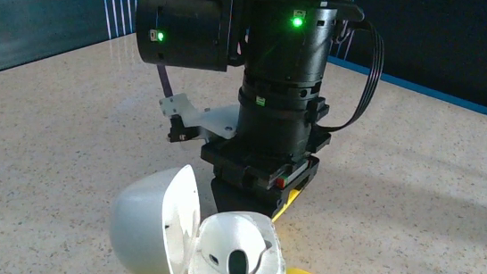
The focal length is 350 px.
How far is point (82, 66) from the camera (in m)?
0.573
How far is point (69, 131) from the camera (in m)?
0.428
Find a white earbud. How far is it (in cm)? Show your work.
Pixel: (233, 245)
Opposite edges: (201, 247), (264, 241)
Span in pixels = √((264 - 201)² + (247 - 241)²) = 63 px
Real span ≈ 1.3 cm
Depth = focal length × real span / span in pixels = 350 × 1.3 / 63 = 7.2 cm
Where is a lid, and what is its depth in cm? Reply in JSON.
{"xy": [156, 214], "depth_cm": 6.4}
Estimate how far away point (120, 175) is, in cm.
37.7
